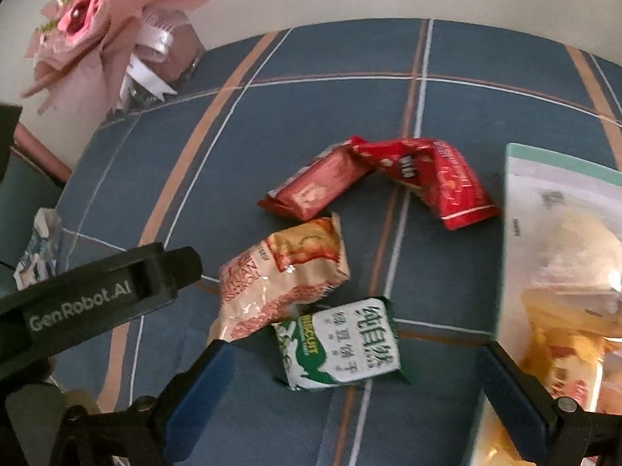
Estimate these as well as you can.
the bright red pack near 437,182 / the pale green tray near 508,189 distance (inches) = 2.0
the green-and-white biscuit pack near 342,344 physical width (inches) = 1.7
width (the beige-orange pack near 283,276) (inches) = 1.8
sensor-to-brown-red bar distance (inches) = 6.7
